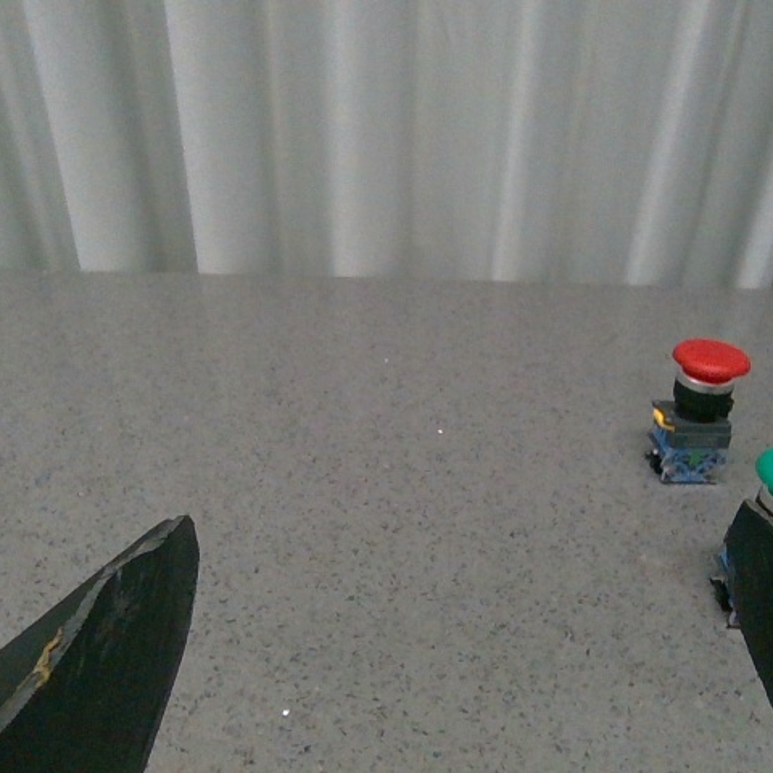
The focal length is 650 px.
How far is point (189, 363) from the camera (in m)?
0.492
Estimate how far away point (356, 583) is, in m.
0.296
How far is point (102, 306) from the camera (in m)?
0.594
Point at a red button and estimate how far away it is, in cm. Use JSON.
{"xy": [709, 361], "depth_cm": 33.3}
